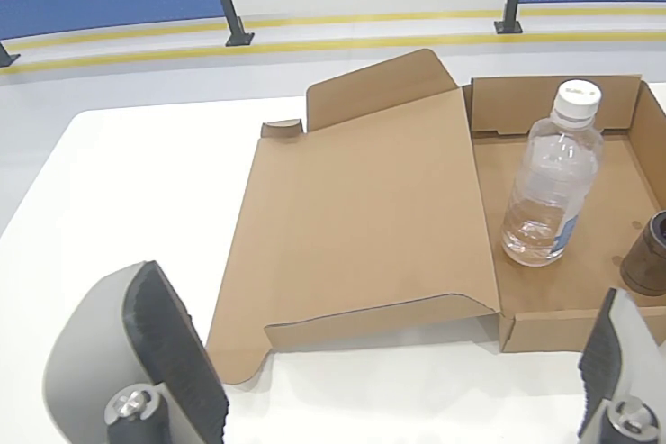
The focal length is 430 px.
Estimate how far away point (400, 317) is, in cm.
33.6
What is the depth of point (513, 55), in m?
2.091
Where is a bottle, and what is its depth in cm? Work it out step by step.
Location: (562, 158)
Endpoints: (522, 162), (591, 184)
Apparent size = sqrt((591 - 522)^2 + (184 - 162)^2) = 72 px
Real size: about 5.7 cm
Depth = focal length * real size / apparent size = 430 * 5.7 / 72 = 34.0 cm
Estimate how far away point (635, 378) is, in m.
0.095
